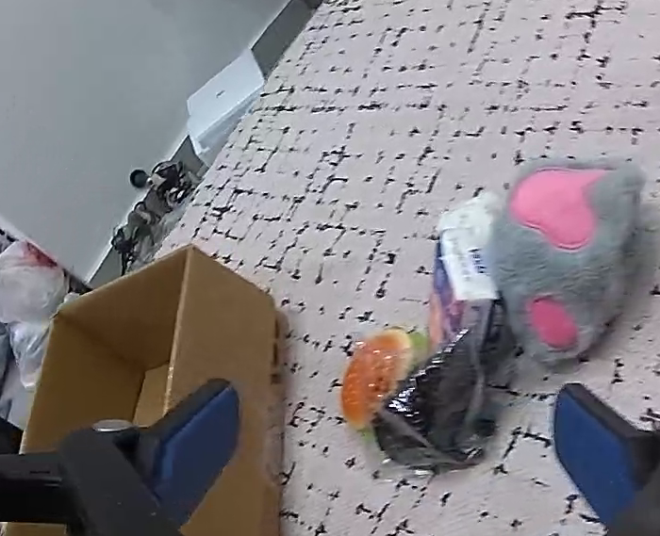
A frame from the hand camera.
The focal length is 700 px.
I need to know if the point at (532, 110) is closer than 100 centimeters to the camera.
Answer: yes
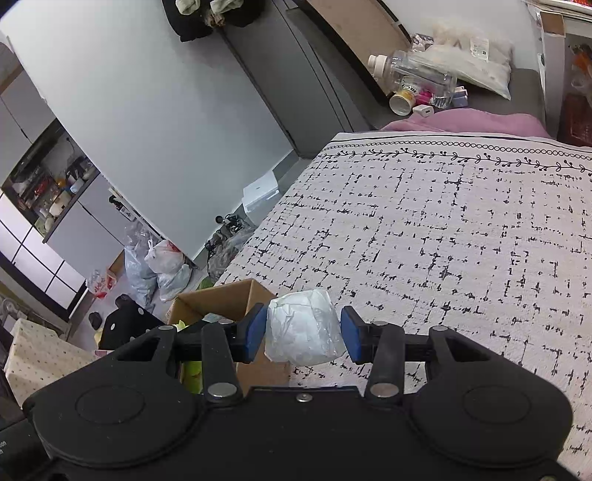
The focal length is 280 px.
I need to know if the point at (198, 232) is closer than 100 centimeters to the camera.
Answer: no
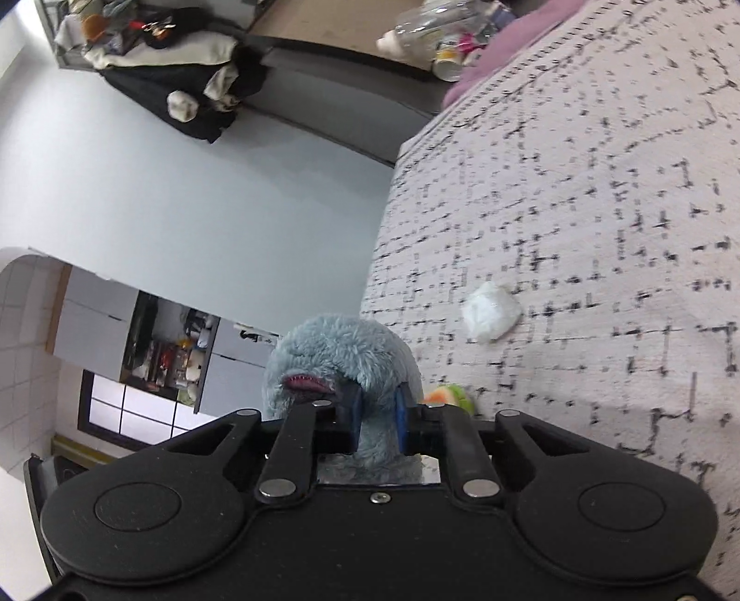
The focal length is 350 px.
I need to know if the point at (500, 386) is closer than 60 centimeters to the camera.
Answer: yes
